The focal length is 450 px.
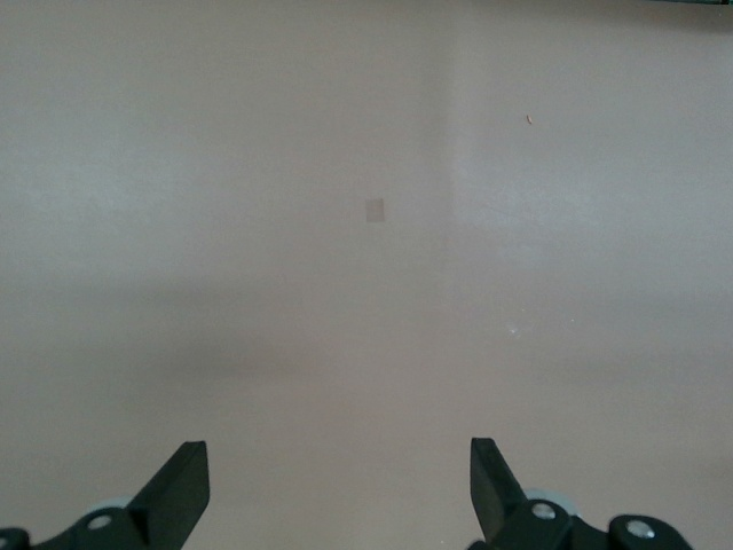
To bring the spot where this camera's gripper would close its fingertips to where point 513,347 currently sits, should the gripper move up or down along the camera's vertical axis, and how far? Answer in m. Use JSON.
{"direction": "down", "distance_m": 0.029}

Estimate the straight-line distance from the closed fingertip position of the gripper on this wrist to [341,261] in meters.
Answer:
0.42

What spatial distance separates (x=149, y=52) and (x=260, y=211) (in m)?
0.23

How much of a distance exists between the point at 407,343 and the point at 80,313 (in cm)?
43.0

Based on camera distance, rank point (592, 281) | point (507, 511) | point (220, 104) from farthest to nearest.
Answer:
point (592, 281) > point (220, 104) > point (507, 511)

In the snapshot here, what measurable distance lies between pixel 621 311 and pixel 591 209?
0.474 feet

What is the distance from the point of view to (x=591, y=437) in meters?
0.61

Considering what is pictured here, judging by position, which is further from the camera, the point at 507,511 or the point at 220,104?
the point at 220,104

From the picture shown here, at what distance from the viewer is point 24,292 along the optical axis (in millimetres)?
569

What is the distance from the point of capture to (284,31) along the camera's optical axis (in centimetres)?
54.2

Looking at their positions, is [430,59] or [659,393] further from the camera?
[659,393]

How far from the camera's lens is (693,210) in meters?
0.58

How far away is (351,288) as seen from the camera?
583 mm

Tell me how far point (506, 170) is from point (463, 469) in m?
0.41

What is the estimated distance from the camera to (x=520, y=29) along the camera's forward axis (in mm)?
550

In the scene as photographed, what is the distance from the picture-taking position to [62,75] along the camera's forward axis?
54.0 cm

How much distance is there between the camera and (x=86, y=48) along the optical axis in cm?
53.8

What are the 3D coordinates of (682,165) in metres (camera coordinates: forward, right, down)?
(0.575, 0.408, -0.150)

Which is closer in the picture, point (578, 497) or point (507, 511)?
point (507, 511)

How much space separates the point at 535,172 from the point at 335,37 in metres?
0.30

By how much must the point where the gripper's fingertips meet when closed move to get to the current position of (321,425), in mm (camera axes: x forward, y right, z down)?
(439, -56, 136)

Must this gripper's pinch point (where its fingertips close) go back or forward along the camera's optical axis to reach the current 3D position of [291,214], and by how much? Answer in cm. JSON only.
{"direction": "forward", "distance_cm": 40.5}

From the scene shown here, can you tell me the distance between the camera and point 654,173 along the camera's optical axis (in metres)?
0.57

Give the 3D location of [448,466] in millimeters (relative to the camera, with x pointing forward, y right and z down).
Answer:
(615, 109, 260)

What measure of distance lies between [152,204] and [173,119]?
0.358 feet

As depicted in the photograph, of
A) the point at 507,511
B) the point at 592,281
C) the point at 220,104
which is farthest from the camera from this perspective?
the point at 592,281

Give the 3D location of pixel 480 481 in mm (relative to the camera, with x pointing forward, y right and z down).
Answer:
(136, 34, 62)
